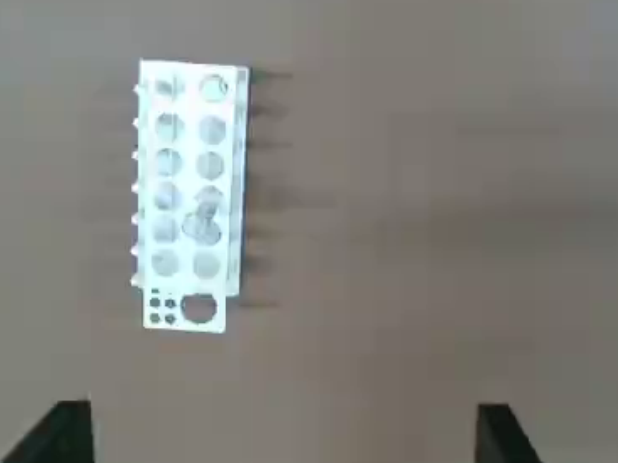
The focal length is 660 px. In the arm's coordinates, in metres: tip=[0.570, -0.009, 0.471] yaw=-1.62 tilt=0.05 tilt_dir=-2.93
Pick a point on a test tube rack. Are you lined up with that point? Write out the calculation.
Test tube rack: pixel (187, 192)
Spot straight below the gripper: (316, 167)
Offset right in the image ≈ -0.104 m
Offset up in the image ≈ -0.009 m
Image right, in the arm's axes = (cos(yaw), sin(yaw)) = (cos(-1.62), sin(-1.62)) = (-0.049, -0.999)
Image up, in the arm's axes = (-sin(yaw), cos(yaw)) = (0.999, -0.049)
Move = offset right × image right + offset up × image up = -0.104 × (-0.049, -0.999) + (-0.009) × (0.999, -0.049) = (-0.004, 0.104) m
New position = tip + move = (0.570, -0.009) + (-0.004, 0.104) = (0.566, 0.095) m
Distance to move = √((-0.004)² + 0.104²) = 0.104 m
Lined up (within 0.02 m)? 0.104 ≥ 0.02, so no
